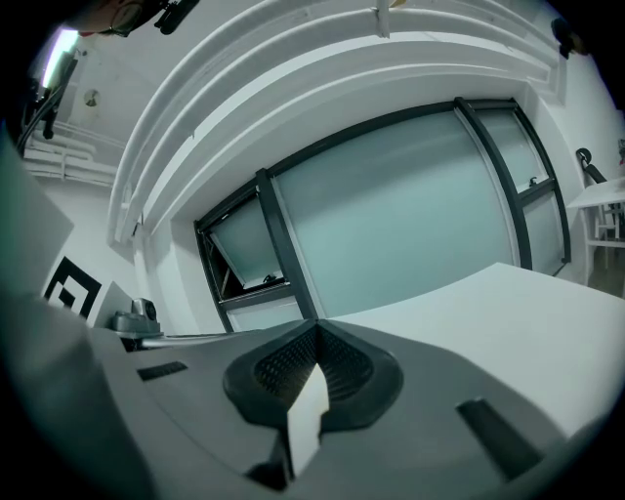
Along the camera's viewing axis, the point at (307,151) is 35.5 inches out.
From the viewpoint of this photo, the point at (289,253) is 35.8 inches away.
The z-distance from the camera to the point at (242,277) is 52.4 inches.
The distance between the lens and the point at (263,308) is 43.4 inches.
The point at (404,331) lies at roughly 13.0 inches from the camera.
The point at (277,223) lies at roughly 36.3 inches from the camera.
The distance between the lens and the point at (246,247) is 48.1 inches.
